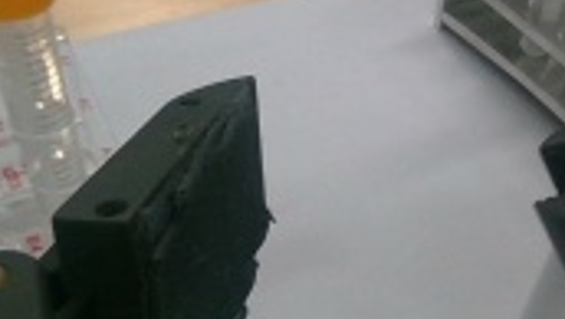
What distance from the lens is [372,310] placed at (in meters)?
0.257

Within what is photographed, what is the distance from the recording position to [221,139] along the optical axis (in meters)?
0.088

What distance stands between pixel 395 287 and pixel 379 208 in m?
0.039

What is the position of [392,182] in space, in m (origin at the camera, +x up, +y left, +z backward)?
(-0.010, -0.047, -0.302)

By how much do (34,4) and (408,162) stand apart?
0.171 meters

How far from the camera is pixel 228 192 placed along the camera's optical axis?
89mm

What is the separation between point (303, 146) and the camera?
32.0 centimetres

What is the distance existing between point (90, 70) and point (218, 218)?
11.34 inches

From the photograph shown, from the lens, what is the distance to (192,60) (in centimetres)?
36.5

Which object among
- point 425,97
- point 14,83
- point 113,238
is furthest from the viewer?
point 425,97

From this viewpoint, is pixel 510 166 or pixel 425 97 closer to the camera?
pixel 510 166

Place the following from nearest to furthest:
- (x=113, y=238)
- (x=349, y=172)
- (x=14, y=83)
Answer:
(x=113, y=238) → (x=14, y=83) → (x=349, y=172)

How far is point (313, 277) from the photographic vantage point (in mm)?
268

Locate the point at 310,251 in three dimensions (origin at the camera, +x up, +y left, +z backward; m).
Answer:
(-0.035, -0.012, -0.277)

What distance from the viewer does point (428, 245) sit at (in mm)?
277

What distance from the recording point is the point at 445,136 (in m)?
0.323

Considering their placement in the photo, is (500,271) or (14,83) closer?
(14,83)

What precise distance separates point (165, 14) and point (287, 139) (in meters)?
0.148

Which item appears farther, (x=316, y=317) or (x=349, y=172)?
(x=349, y=172)

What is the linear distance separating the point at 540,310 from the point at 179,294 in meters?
0.121

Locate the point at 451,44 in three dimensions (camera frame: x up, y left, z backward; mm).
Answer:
(62, -91, -375)

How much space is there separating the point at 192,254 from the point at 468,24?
0.312 m

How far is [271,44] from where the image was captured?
0.376 meters
